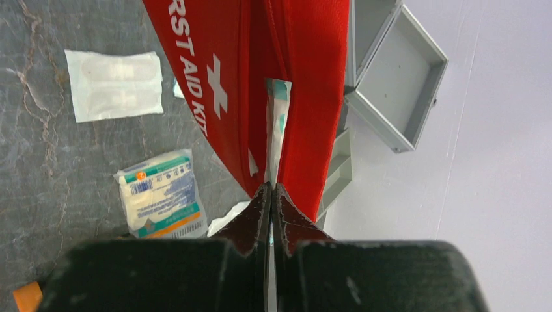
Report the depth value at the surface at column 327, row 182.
26in.
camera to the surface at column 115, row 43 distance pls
11in.
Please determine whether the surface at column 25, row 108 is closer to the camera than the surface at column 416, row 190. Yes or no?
Yes.
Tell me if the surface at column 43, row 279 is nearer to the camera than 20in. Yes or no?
Yes.
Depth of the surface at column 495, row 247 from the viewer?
20in.
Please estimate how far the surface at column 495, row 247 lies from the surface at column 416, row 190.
7in.
